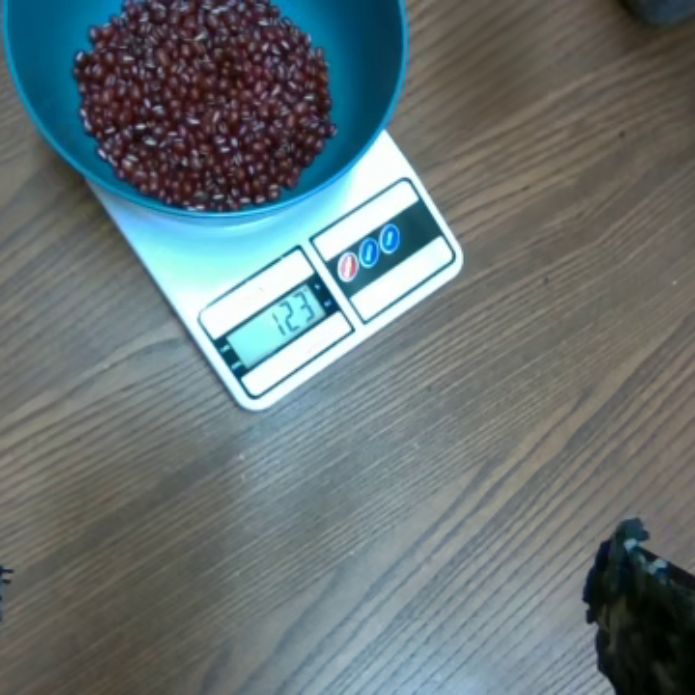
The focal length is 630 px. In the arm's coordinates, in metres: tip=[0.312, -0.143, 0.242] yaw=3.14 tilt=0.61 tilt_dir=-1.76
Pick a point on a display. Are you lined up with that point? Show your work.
Display: pixel (269, 331)
Where the gripper would land if it went straight down: (240, 474)
Error right in the image ≈ 0.013 m
Error up in the image ≈ 0.075 m
Image right, in the arm's axes = (cos(yaw), sin(yaw)) = (cos(3.14), sin(3.14)) = (-1.000, 0.002)
Image up, in the arm's axes = (-sin(yaw), cos(yaw)) = (-0.002, -1.000)
Move = error right * image right + error up * image up = 0.013 * (-1.000, 0.002) + 0.075 * (-0.002, -1.000) = (-0.013, -0.075) m
Target = tip + move = (0.312, -0.143) + (-0.013, -0.075) = (0.299, -0.218) m
Length of the move = sqrt((-0.013)^2 + (-0.075)^2) = 0.076 m
Lined up (within 0.02 m)? 0.076 >= 0.02, so no
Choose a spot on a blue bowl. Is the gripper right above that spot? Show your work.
Blue bowl: pixel (41, 39)
Where the gripper would land if it went straight down: (240, 474)
Error right in the image ≈ -0.093 m
Error up in the image ≈ 0.189 m
Image right, in the arm's axes = (cos(yaw), sin(yaw)) = (cos(3.14), sin(3.14)) = (-1.000, 0.002)
Image up, in the arm's axes = (-sin(yaw), cos(yaw)) = (-0.002, -1.000)
Move = error right * image right + error up * image up = -0.093 * (-1.000, 0.002) + 0.189 * (-0.002, -1.000) = (0.093, -0.189) m
Target = tip + move = (0.312, -0.143) + (0.093, -0.189) = (0.405, -0.332) m
Length of the move = sqrt(0.093^2 + (-0.189)^2) = 0.211 m
Lined up (within 0.02 m)? 0.211 >= 0.02, so no
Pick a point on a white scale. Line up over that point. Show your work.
White scale: pixel (286, 282)
Where the gripper would land if it went straight down: (240, 474)
Error right in the image ≈ 0.022 m
Error up in the image ≈ 0.101 m
Image right, in the arm's axes = (cos(yaw), sin(yaw)) = (cos(3.14), sin(3.14)) = (-1.000, 0.002)
Image up, in the arm's axes = (-sin(yaw), cos(yaw)) = (-0.002, -1.000)
Move = error right * image right + error up * image up = 0.022 * (-1.000, 0.002) + 0.101 * (-0.002, -1.000) = (-0.022, -0.101) m
Target = tip + move = (0.312, -0.143) + (-0.022, -0.101) = (0.290, -0.244) m
Length of the move = sqrt((-0.022)^2 + (-0.101)^2) = 0.103 m
Already lined up (within 0.02 m)? 0.103 >= 0.02, so no
